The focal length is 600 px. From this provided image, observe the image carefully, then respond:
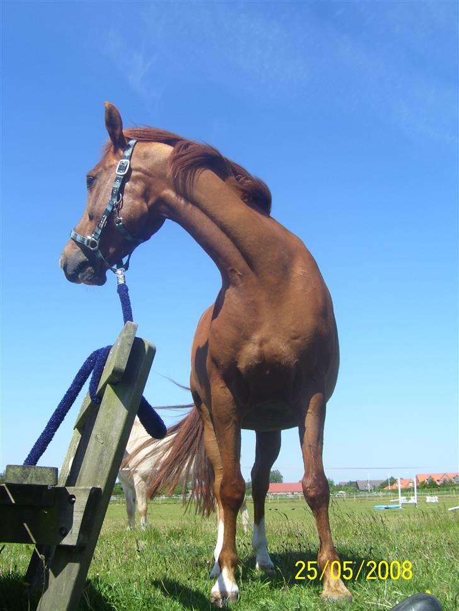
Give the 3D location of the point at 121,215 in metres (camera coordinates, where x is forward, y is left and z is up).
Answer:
(4.18, 0.75, 0.63)

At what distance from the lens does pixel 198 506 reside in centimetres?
630

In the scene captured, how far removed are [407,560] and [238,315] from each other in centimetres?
202

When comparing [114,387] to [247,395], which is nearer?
[114,387]

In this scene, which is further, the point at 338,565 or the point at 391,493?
the point at 391,493

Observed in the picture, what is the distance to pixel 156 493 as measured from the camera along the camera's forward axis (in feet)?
21.7

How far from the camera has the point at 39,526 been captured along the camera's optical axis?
219cm

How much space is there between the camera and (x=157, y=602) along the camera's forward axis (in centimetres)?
306

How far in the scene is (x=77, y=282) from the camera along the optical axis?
4.46 m

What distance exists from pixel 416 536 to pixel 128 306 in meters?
3.66

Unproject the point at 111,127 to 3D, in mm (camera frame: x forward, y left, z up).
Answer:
(4293, 842, 1276)

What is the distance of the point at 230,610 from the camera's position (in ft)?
10.3

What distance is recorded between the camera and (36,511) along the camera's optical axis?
2211mm

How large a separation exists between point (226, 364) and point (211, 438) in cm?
125

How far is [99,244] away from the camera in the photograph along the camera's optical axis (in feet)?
14.0

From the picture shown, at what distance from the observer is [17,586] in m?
3.07

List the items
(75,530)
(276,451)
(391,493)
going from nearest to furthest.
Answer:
(75,530)
(276,451)
(391,493)

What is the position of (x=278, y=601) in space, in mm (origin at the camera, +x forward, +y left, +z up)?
(3199, -261, -1580)

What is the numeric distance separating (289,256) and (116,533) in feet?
16.0

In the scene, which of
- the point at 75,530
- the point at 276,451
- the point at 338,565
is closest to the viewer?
the point at 75,530

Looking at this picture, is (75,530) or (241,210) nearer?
(75,530)

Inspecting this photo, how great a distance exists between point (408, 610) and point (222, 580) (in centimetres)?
132

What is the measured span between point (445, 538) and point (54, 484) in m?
4.03
